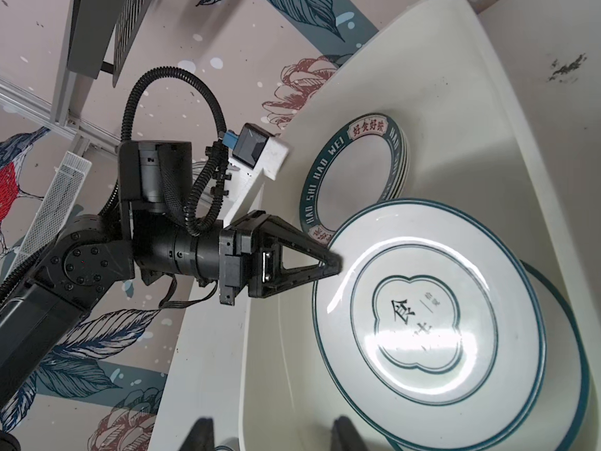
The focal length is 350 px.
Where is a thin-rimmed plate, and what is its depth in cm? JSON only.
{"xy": [427, 313], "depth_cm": 26.8}
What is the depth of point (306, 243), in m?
0.323
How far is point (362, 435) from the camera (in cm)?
35.2
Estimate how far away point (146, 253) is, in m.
0.342
